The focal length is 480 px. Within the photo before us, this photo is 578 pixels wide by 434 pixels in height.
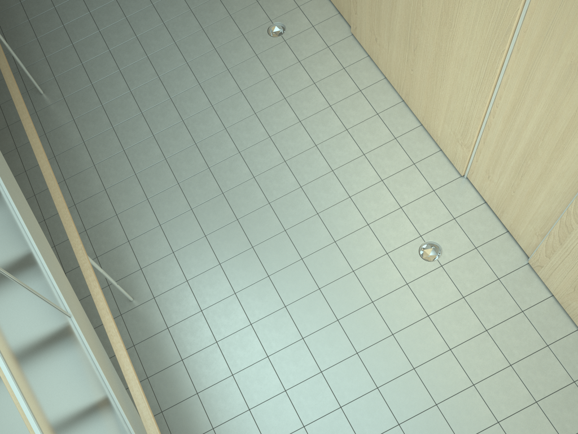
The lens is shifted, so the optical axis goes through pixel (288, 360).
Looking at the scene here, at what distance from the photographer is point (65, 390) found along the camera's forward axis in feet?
7.77

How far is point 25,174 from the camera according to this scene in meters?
4.75

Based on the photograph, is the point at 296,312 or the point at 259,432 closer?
the point at 259,432

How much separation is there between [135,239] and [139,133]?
119cm

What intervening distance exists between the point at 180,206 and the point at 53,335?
2279 mm

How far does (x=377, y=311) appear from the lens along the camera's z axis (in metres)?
3.91

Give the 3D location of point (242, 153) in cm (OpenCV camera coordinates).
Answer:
(-43, -195, 451)

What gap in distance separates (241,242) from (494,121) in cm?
216

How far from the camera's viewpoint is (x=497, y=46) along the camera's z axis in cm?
304

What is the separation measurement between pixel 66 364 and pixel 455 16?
11.1 feet

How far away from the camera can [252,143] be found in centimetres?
453

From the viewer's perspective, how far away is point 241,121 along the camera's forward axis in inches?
182

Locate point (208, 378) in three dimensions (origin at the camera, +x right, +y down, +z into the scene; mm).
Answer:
(-657, 148, 3919)

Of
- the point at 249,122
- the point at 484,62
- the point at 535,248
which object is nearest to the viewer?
the point at 484,62

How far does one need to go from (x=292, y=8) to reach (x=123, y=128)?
84.6 inches

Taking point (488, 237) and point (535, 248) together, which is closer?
point (535, 248)

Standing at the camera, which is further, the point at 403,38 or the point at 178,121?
the point at 178,121

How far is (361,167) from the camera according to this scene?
4.31 m

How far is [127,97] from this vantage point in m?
4.87

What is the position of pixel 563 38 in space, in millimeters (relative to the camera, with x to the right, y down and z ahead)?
(1490, -1752, 2608)

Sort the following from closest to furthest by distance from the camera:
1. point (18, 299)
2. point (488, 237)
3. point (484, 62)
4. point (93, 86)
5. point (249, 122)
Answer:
point (18, 299) < point (484, 62) < point (488, 237) < point (249, 122) < point (93, 86)

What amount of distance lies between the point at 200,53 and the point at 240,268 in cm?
252

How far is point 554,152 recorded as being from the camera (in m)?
3.07
